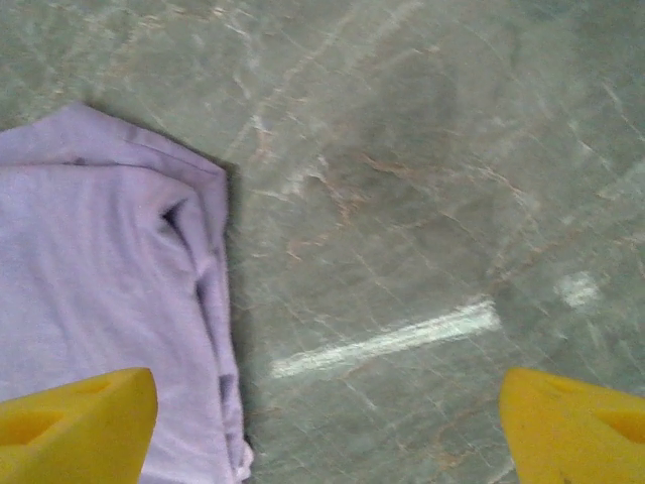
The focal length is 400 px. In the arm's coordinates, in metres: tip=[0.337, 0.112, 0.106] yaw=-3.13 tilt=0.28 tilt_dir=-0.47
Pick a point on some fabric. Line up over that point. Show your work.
Fabric: pixel (113, 212)
Going straight down, the gripper lands at: (376, 254)
Error right in the image ≈ -0.123 m
Error up in the image ≈ 0.015 m
Image right, in the arm's axes = (cos(yaw), sin(yaw)) = (cos(-3.13), sin(-3.13)) = (-1.000, -0.012)
Image up, in the arm's axes = (-sin(yaw), cos(yaw)) = (0.012, -1.000)
Move = error right × image right + error up × image up = -0.123 × (-1.000, -0.012) + 0.015 × (0.012, -1.000) = (0.123, -0.014) m
New position = tip + move = (0.337, 0.112) + (0.123, -0.014) = (0.460, 0.098) m
Distance to move = √(0.123² + (-0.014)²) = 0.124 m
Lined up to begin with (within 0.02 m)? 0.124 ≥ 0.02, so no
